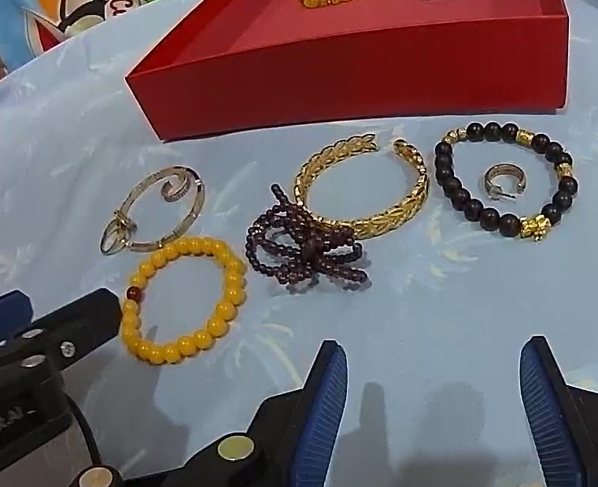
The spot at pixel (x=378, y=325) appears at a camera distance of 166 millimeters.
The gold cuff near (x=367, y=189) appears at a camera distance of 211 millimeters.
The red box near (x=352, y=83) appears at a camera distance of 226 millimeters.
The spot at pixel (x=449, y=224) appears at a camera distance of 183 millimeters.
